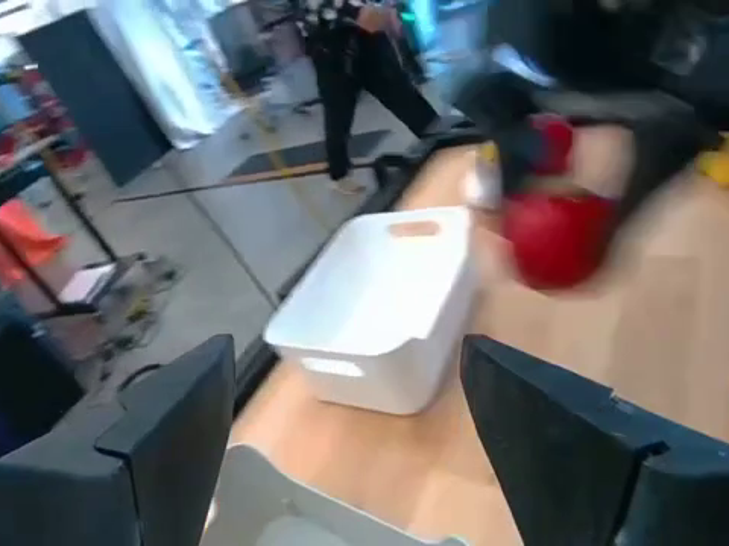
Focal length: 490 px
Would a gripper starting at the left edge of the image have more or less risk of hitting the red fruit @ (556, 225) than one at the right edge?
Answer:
less
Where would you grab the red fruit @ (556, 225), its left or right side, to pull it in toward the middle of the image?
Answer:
left
